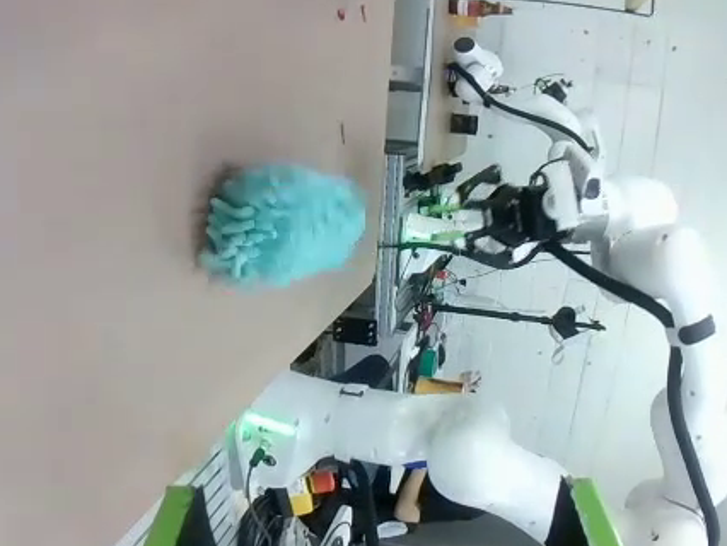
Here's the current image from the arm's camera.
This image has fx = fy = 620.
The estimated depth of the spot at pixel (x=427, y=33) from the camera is 168.2 cm.
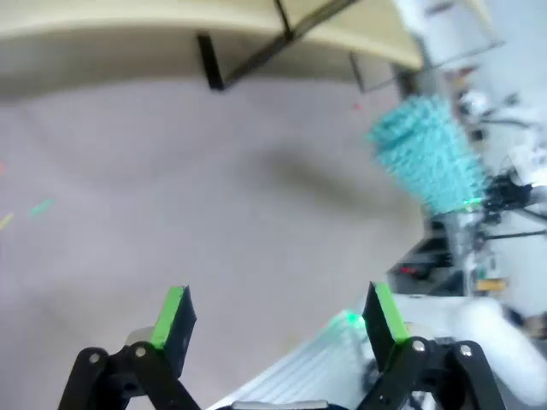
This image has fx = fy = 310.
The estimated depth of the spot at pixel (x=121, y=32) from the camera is 34.5 cm.
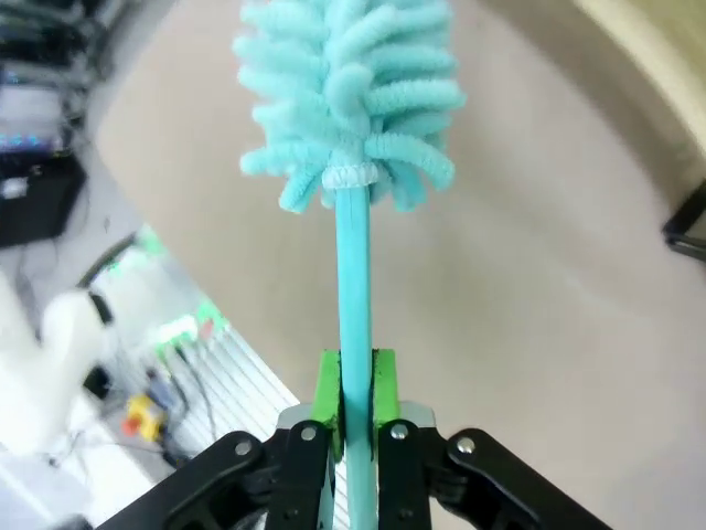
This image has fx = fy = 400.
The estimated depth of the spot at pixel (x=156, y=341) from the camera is 58.2 cm.
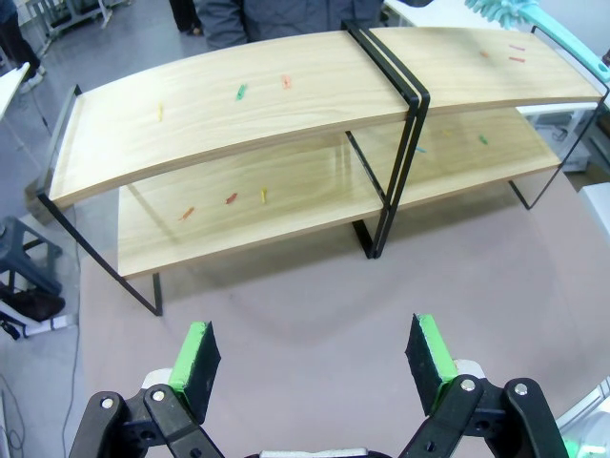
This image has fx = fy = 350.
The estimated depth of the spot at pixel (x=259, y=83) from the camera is 36.8 cm.
